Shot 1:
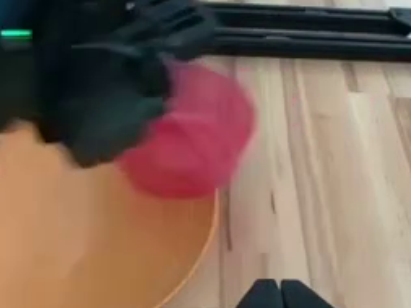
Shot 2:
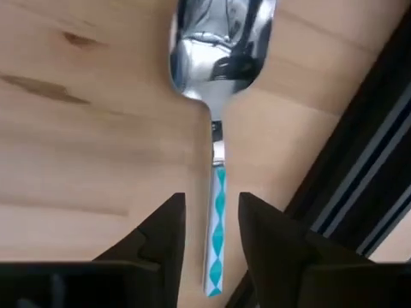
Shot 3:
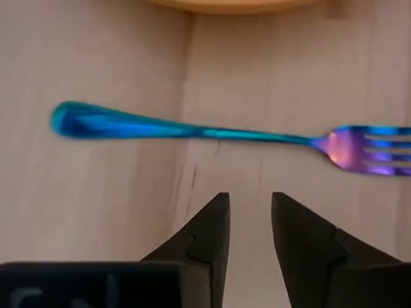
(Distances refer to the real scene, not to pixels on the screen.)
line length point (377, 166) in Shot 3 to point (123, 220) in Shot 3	0.13 m.
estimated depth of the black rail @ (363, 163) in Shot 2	0.15 m.
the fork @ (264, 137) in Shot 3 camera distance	0.13 m.
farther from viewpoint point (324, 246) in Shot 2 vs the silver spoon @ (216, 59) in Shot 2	The silver spoon @ (216, 59) in Shot 2.
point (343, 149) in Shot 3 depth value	0.13 m.
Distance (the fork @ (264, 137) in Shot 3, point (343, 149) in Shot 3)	0.04 m.
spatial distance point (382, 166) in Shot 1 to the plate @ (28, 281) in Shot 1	0.32 m.
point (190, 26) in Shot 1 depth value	0.33 m.
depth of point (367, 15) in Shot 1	0.63 m.
